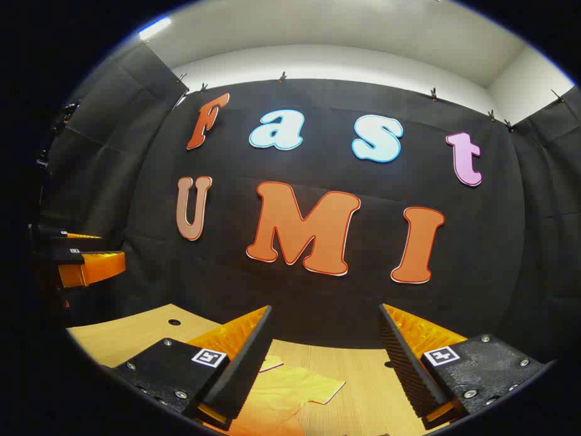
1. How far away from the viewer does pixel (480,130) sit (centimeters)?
56.9 centimeters
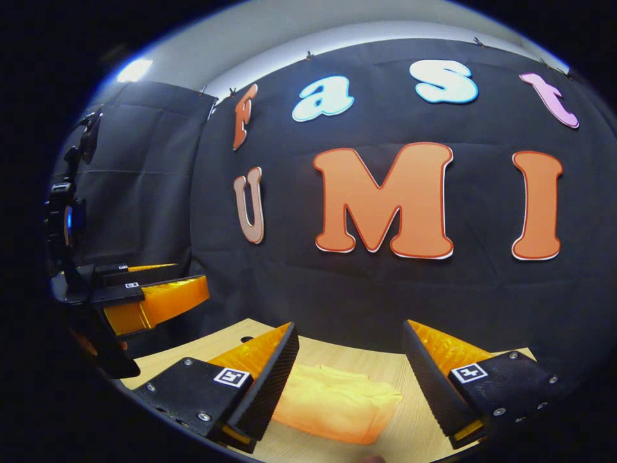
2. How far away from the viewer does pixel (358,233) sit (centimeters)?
50.2 centimeters
